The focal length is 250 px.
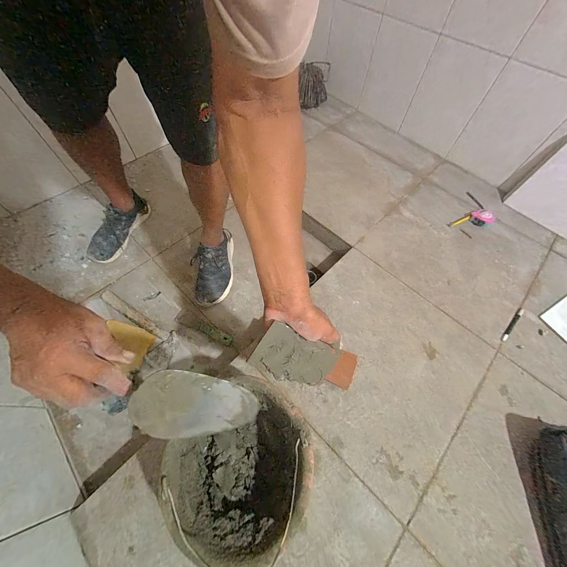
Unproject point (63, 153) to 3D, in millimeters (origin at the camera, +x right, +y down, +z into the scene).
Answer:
(-793, -468, 884)

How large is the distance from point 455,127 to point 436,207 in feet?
1.039

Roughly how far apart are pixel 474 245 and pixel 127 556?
3.718ft

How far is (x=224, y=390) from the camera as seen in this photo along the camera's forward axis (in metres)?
0.286

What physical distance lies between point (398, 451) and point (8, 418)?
31.97 inches

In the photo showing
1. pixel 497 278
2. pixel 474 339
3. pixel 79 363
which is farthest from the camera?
pixel 497 278

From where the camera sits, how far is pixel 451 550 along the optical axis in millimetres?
473

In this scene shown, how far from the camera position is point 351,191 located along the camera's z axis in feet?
2.996

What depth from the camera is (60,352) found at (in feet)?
0.831

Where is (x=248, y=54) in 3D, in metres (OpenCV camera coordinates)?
(-0.030, -0.195, 0.209)

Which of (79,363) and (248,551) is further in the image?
(248,551)

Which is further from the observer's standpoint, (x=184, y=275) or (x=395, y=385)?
(x=184, y=275)

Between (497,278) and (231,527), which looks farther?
(497,278)

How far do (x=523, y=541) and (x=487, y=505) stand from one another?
0.238 feet

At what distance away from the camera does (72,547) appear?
43.1 centimetres

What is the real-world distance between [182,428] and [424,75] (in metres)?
1.296

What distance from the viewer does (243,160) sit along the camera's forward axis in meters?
0.286

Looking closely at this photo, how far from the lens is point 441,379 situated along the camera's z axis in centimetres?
61.5

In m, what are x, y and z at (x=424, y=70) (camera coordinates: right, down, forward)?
(0.517, -0.782, 0.901)

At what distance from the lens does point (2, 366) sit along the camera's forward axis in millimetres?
537

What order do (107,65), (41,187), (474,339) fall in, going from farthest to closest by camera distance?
(41,187), (474,339), (107,65)

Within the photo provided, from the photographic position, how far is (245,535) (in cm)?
38.2

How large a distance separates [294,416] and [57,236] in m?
0.978
